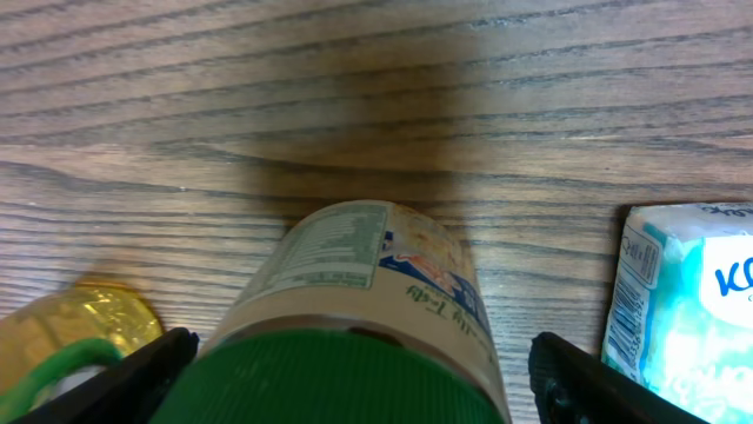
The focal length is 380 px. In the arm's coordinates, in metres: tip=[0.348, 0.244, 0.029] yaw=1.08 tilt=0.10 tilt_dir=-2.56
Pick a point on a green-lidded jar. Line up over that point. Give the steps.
Green-lidded jar: pixel (351, 342)
Spot straight below the gripper: (382, 277)
Offset right in the picture: about -0.001 m
Offset up in the picture: about 0.025 m, ignoring height (the point only appears below the landing spot because of the viewpoint)
Picture right, in the arm's axes = (cos(yaw), sin(yaw)) = (cos(1.08), sin(1.08)) = (0.471, 0.882)
Picture up, in the arm's axes = (-sin(yaw), cos(yaw)) = (-0.882, 0.471)
Move = offset right * picture right + offset up * picture up = -0.001 * (0.471, 0.882) + 0.025 * (-0.882, 0.471) = (-0.023, 0.011) m
Target = tip + move = (0.348, 0.244) + (-0.023, 0.011) = (0.325, 0.255) m
Length of the move = sqrt((-0.023)^2 + 0.011^2) = 0.025 m
Lined up to begin with (within 0.02 m)? 0.025 >= 0.02, so no
